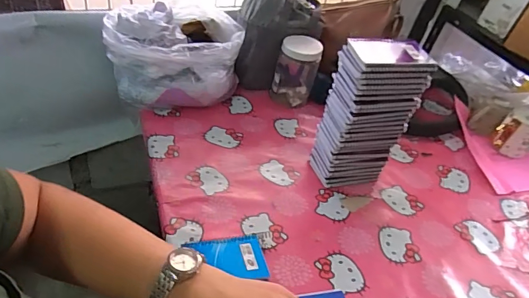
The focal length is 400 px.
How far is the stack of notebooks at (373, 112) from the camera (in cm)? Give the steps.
Edges: (394, 40), (351, 185)
Actual size: about 29.9 cm
Size in pixels = sqrt((394 - 351)^2 + (185 - 40)^2) = 151 px
Distance = focal length * actual size / size in pixels = 400 * 29.9 / 151 = 79.2 cm
